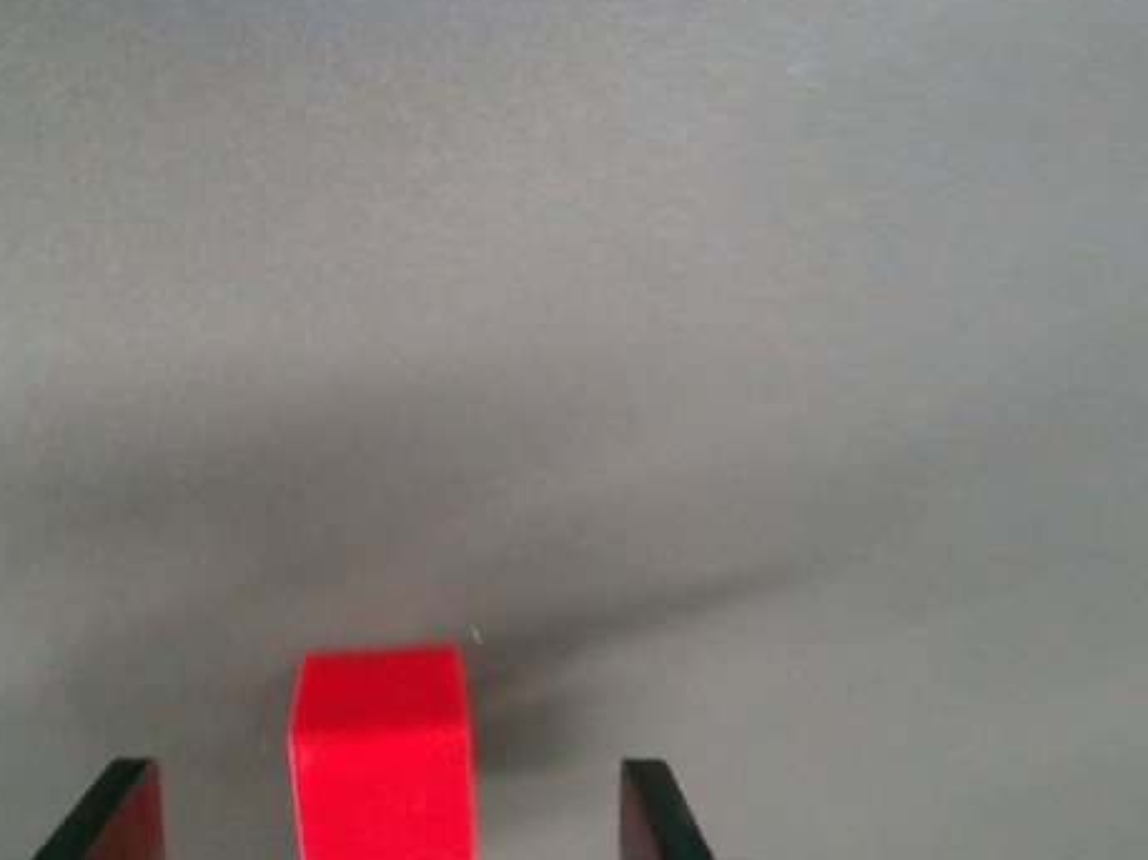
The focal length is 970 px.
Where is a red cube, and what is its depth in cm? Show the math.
Location: (384, 765)
Edge pixels: (292, 772), (474, 760)
Size in the image = √((474 - 292)² + (772 - 760)²) = 182 px
Physical size ≈ 3.3 cm
Distance from the camera = focal length · physical size / size in the image = 970 · 3.3 / 182 = 17.6 cm
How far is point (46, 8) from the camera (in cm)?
17.1
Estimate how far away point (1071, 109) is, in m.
0.18
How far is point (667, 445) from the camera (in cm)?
19.8
